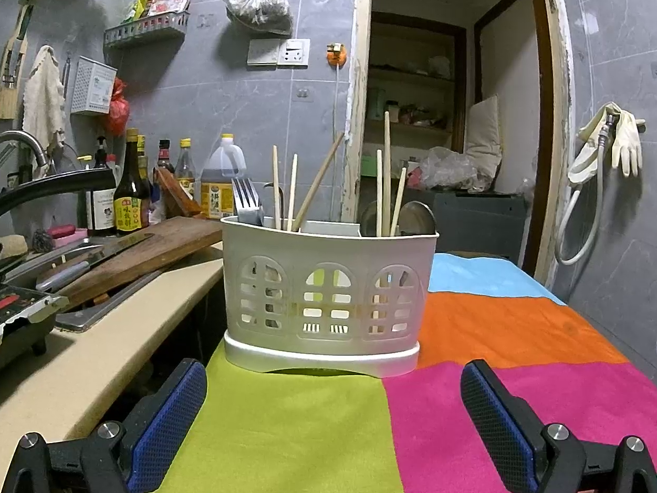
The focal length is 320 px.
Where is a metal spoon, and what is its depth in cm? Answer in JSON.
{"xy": [418, 218], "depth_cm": 28.2}
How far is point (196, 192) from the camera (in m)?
0.85
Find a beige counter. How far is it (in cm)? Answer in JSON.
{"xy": [65, 379], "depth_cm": 19.6}
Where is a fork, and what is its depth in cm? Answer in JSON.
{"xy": [246, 203], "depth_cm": 29.1}
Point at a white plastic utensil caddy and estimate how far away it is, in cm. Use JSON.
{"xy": [329, 296], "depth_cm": 25.2}
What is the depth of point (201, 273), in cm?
48.2
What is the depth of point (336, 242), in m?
0.24
